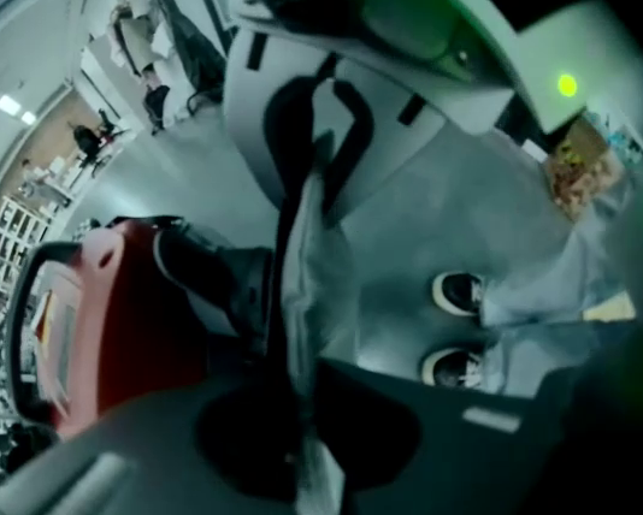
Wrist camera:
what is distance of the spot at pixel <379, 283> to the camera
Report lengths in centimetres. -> Around 47.3 centimetres.
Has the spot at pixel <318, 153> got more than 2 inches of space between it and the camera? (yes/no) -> Yes.
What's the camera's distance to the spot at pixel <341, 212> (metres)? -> Around 0.092 metres.
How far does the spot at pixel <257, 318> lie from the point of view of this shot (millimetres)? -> Around 77 millimetres.
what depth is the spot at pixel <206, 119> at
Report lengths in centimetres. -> Around 105.1 centimetres.
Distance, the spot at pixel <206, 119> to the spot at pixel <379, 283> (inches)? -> Around 64.2 inches.
